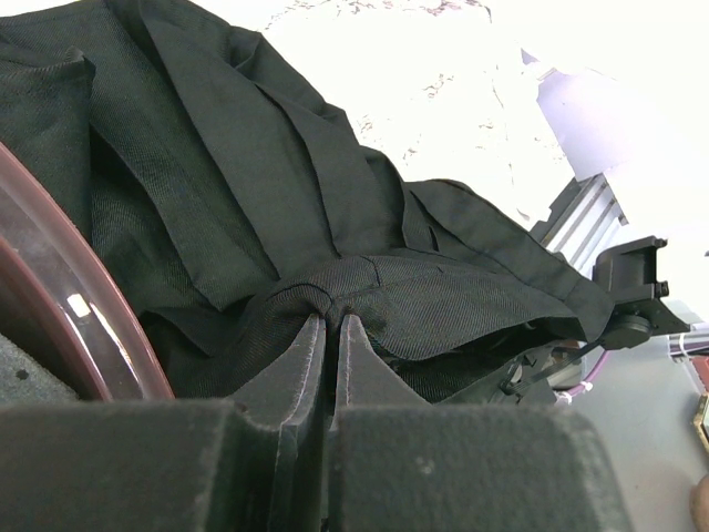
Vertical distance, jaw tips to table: 6in
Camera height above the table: 11in
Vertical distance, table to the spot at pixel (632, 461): 0in
